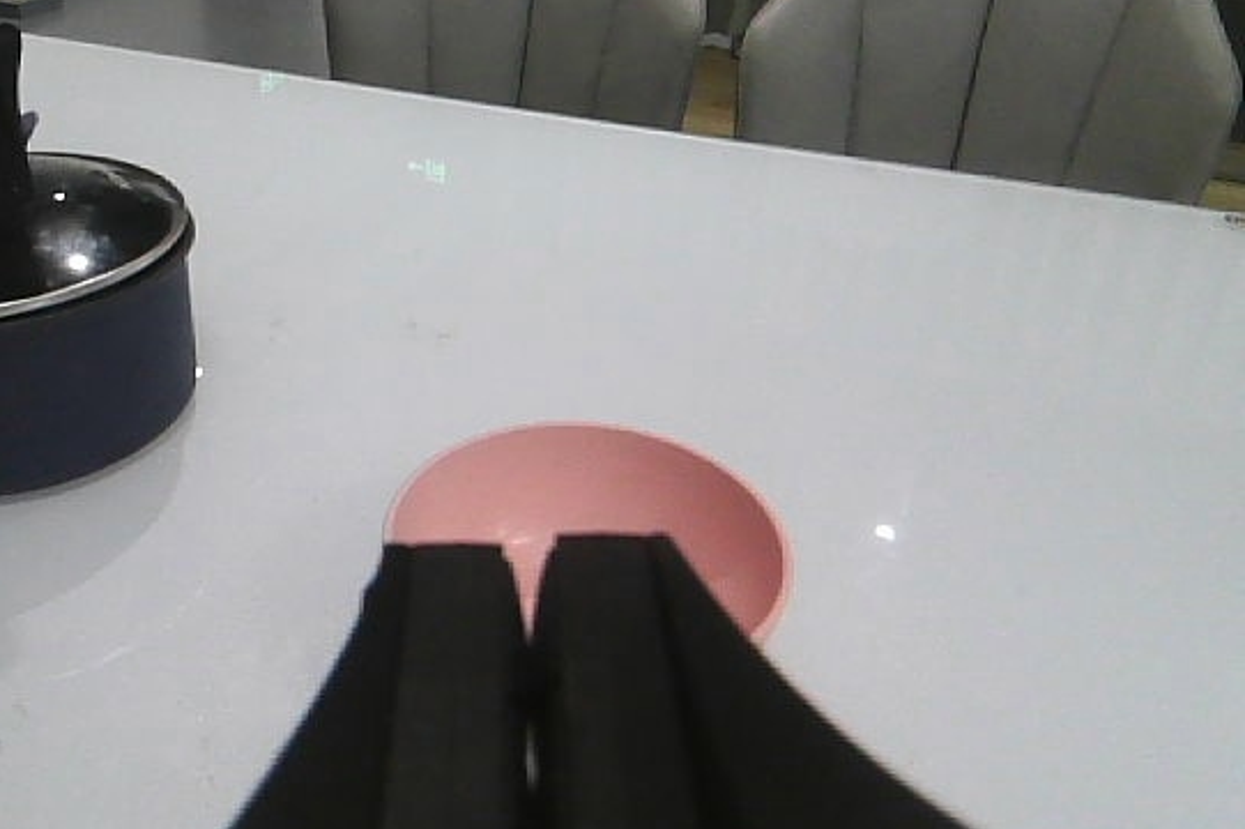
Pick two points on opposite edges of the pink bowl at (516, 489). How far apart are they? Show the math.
Actual size: about 13.3 cm
Edges: (393, 506), (785, 541)
Size in pixels = sqrt((785 - 393)^2 + (541 - 506)^2) = 394 px
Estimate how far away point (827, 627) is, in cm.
42.5
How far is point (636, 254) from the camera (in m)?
0.716
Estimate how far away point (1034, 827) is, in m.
0.350
